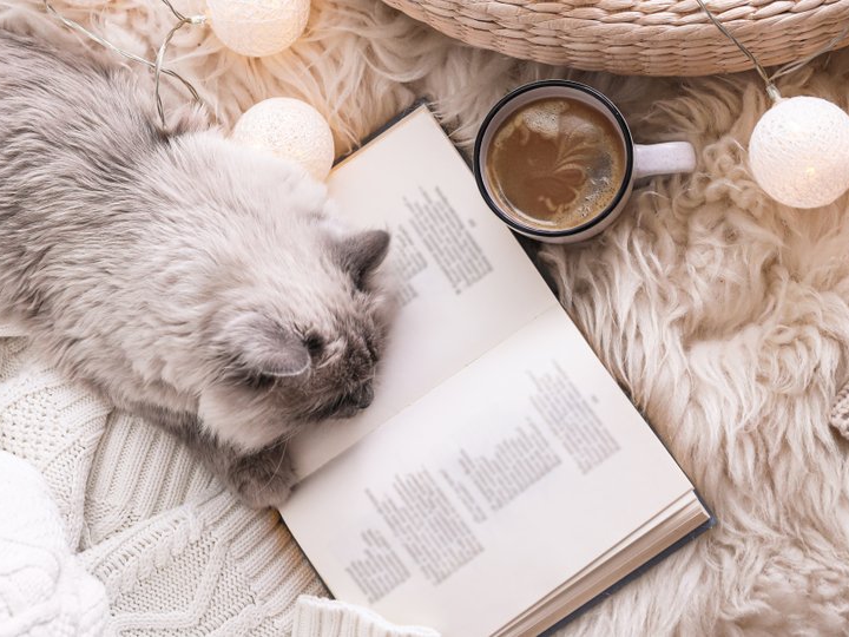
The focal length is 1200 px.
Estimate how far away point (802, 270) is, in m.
0.68
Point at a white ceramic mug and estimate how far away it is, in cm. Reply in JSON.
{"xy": [633, 155], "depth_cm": 63.6}
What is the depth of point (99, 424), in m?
0.70
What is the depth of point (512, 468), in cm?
69.1
